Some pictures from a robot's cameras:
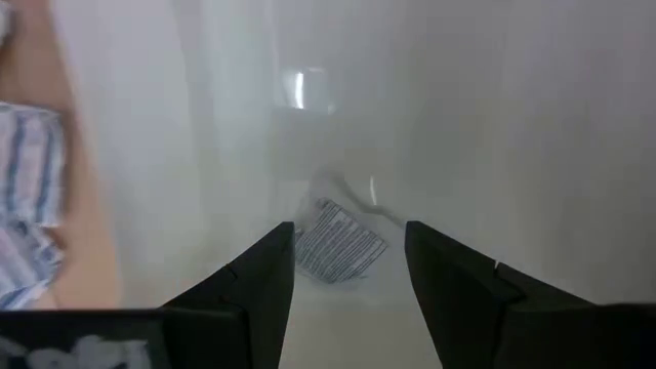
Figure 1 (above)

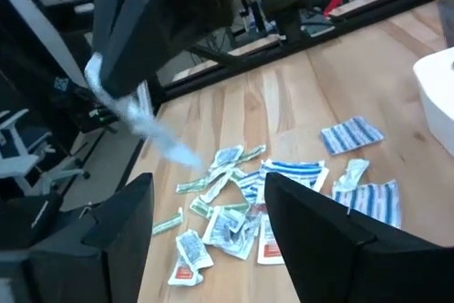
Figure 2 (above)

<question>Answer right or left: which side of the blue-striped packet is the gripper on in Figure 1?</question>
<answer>right</answer>
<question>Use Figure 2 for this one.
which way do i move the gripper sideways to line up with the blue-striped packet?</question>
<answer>right</answer>
